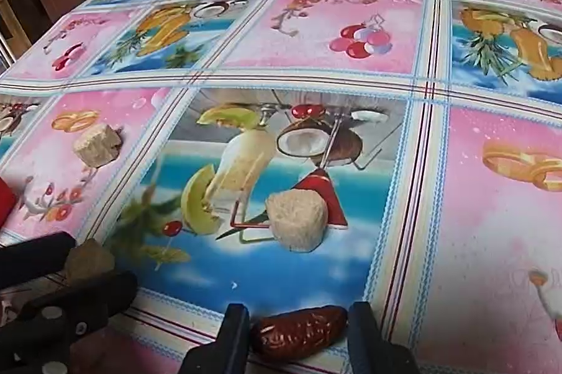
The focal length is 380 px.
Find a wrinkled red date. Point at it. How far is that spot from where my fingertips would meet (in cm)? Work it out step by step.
Where the fingertips would meet: at (299, 325), depth ≈ 12.9 cm
Wrinkled red date: at (287, 336), depth ≈ 11.7 cm
Ahead = object depth − fingertip depth = 11.7 − 12.9 = -1.2 cm
Right of the fingertips ≈ -0.4 cm
Down from the fingertips ≈ 0.0 cm
Straight-line distance = √(ahead² + right² + down²) = √((-1.2)² + (-0.4)² + 0.0²) = 1.3 cm
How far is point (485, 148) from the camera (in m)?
0.160
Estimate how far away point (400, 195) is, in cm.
15.3
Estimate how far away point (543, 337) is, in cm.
11.0
